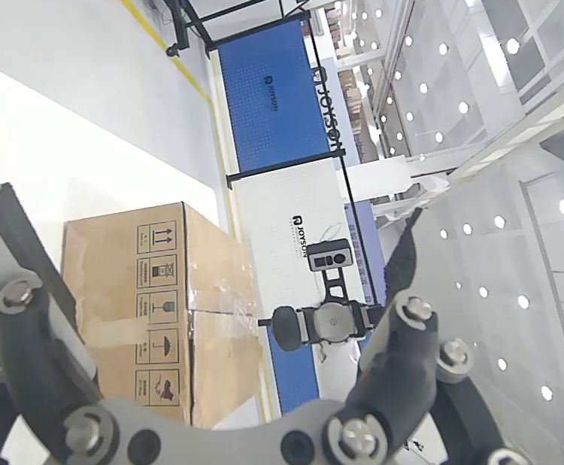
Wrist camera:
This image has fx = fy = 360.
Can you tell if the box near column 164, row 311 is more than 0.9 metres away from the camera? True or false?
False.
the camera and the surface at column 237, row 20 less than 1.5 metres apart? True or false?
False.
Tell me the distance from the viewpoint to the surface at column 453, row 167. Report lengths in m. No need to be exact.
The surface at column 453, row 167 is at a depth of 5.4 metres.
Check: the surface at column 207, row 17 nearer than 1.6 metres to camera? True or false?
False.
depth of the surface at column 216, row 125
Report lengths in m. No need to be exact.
Looking through the camera, the surface at column 216, row 125 is about 3.5 metres away.
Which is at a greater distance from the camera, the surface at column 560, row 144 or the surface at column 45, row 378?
Comparing the surface at column 45, row 378 and the surface at column 560, row 144, the more distant object is the surface at column 560, row 144.
